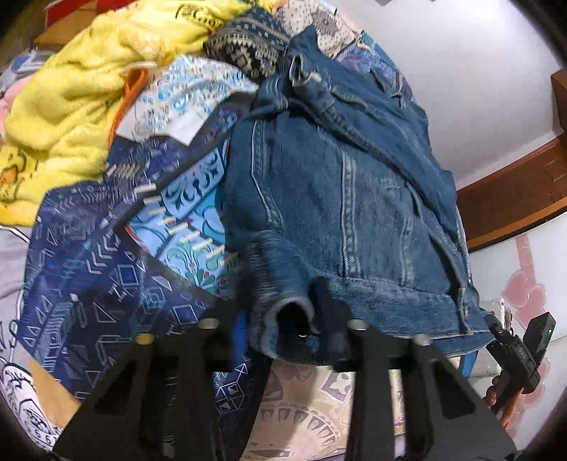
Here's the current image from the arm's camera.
Prompt: Find a sleeve cuff. Give the pixel, then the depth in centimetres. Answer "n/a" if you can't see it.
Response: x=291, y=312, 9.9 centimetres

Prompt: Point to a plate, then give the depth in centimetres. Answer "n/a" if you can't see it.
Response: n/a

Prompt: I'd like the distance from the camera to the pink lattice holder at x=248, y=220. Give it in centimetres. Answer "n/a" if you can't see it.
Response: n/a

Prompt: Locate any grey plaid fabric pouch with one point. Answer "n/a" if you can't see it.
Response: n/a

Prompt: What distance separates point x=199, y=66 from the camera in centimetres?
Response: about 20.0 centimetres

Prompt: What's the depth to point x=315, y=110 in centimetres?
Response: about 21.0 centimetres

